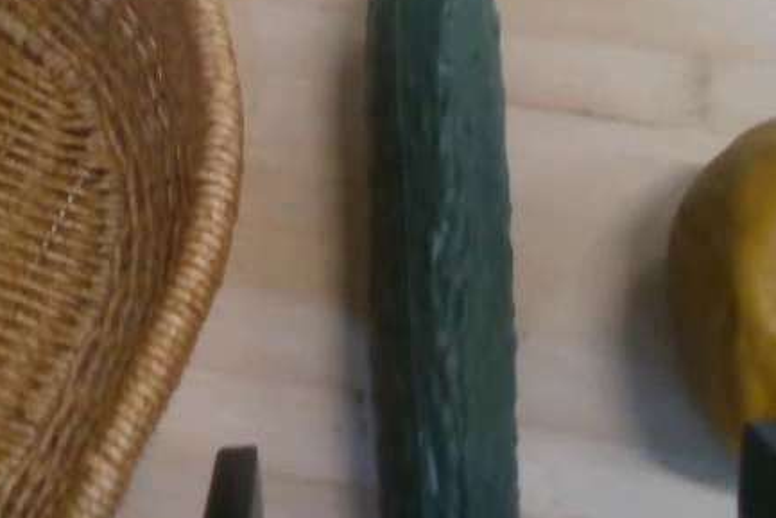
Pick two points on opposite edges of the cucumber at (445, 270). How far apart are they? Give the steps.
Real span ≈ 3.7 cm
Opposite edges: (370, 274), (511, 268)
Apparent span = √((511 − 370)² + (274 − 268)²) = 141 px
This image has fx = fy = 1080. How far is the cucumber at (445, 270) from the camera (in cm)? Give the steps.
Depth = focal length × real span / apparent span = 1080 × 3.7 / 141 = 28.3 cm
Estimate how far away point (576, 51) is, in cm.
32.6
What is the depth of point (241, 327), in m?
0.307
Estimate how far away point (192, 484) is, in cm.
29.5
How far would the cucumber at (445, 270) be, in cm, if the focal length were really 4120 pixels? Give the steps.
Depth = focal length × real span / apparent span = 4120 × 3.7 / 141 = 108.1 cm
